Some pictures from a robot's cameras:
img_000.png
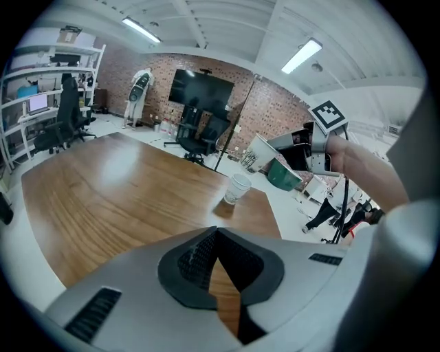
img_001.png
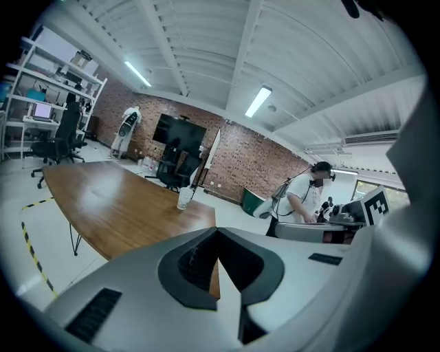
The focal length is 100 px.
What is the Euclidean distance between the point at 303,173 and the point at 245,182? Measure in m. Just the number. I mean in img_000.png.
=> 3.7
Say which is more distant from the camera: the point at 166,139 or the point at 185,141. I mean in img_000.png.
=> point at 166,139
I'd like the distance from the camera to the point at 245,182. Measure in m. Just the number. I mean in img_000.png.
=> 0.4
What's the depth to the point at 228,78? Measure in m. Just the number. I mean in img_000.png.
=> 2.1
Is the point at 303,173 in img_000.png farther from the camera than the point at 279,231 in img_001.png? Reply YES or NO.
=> YES
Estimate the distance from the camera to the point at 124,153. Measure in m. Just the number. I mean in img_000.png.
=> 0.4
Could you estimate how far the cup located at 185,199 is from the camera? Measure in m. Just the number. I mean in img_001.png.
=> 0.6
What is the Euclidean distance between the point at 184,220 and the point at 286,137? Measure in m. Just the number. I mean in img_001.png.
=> 4.1
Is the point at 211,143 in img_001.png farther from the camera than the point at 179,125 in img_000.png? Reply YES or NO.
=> YES
